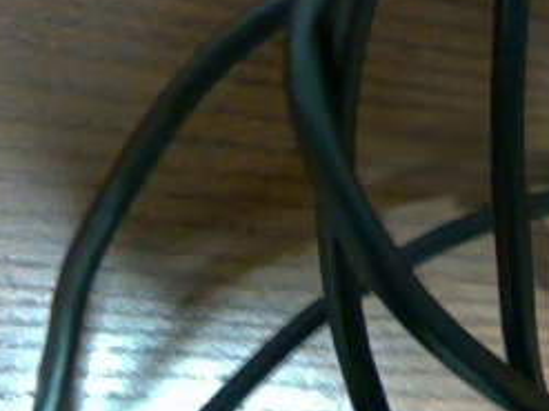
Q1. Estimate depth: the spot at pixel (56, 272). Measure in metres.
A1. 0.126 m.

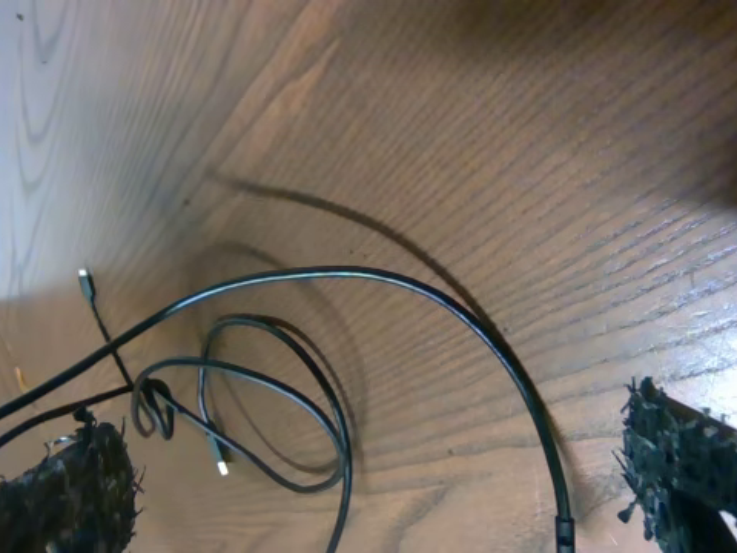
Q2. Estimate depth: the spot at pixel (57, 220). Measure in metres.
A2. 0.496 m.

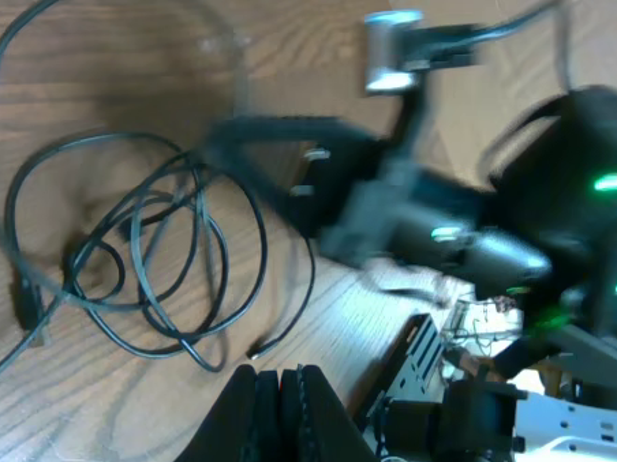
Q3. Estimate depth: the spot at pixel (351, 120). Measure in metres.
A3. 0.651 m.

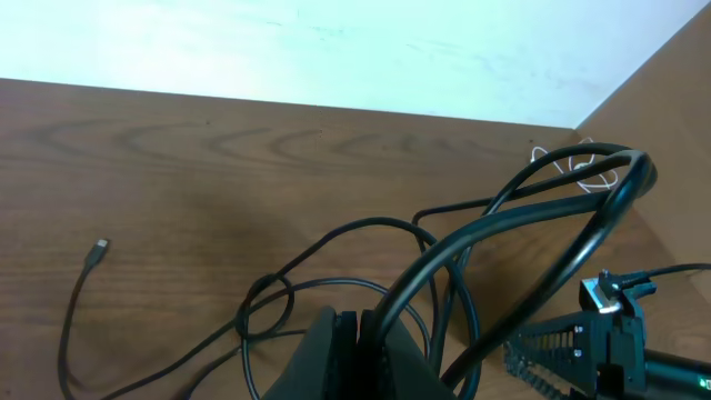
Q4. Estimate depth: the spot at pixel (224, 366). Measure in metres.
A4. 0.367 m.

